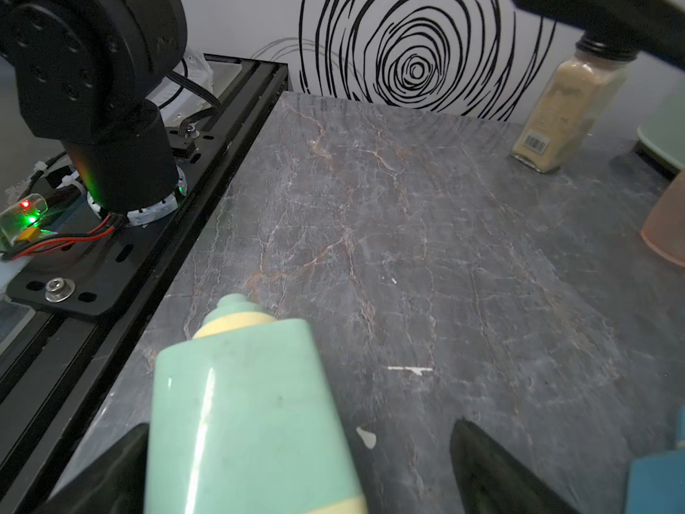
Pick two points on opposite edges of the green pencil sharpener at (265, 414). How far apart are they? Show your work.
Physical span ≈ 5.2 cm
Opposite edges: (151, 414), (338, 414)
Apparent span = 338 - 151 = 187 px
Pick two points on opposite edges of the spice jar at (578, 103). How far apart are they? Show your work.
Physical span ≈ 5.3 cm
Opposite edges: (546, 83), (599, 116)
Apparent span = sqrt((599 - 546)^2 + (116 - 83)^2) = 62 px
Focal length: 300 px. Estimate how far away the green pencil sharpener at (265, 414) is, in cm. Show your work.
Depth = focal length * physical span / apparent span = 300 * 5.2 / 187 = 8.3 cm
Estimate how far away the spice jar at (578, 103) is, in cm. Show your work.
Depth = focal length * physical span / apparent span = 300 * 5.3 / 62 = 25.6 cm
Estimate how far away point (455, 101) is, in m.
0.435
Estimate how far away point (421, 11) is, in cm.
37.7
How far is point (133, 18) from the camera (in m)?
0.146
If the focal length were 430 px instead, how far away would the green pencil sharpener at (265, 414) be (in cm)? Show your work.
Depth = focal length * physical span / apparent span = 430 * 5.2 / 187 = 12.0 cm
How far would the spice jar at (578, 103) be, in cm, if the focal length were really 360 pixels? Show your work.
Depth = focal length * physical span / apparent span = 360 * 5.3 / 62 = 30.8 cm
